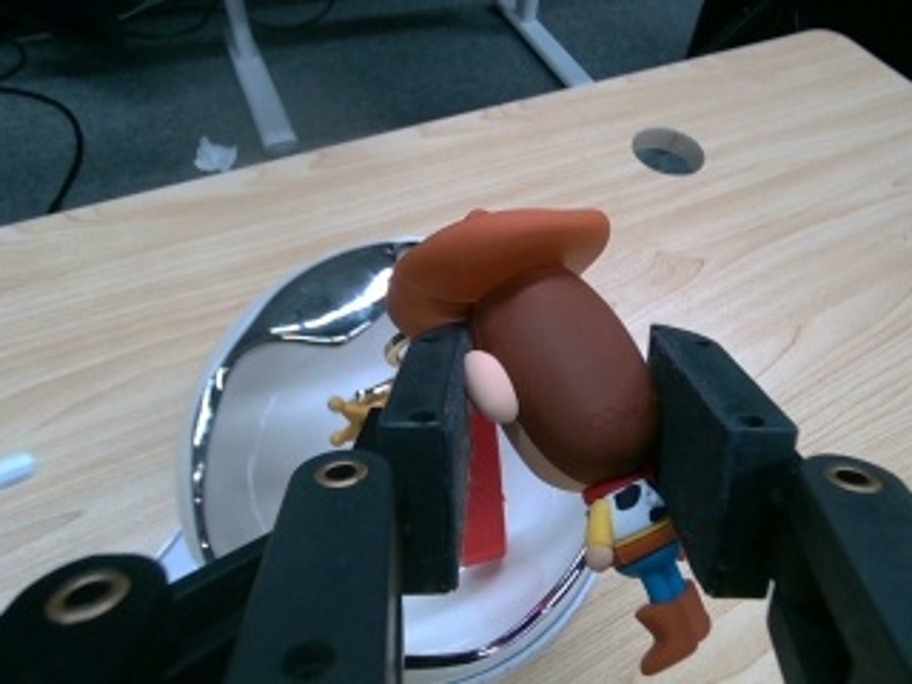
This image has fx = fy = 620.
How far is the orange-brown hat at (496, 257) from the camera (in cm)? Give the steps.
Real size: about 1.4 cm
Opposite edges: (478, 209), (507, 286)
Size in the image = sqrt((507 - 478)^2 + (286 - 209)^2) = 82 px
Depth = focal length * real size / size in the image = 620 * 1.4 / 82 = 10.6 cm
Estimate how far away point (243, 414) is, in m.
0.161
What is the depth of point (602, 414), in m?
0.091
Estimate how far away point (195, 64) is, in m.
1.468
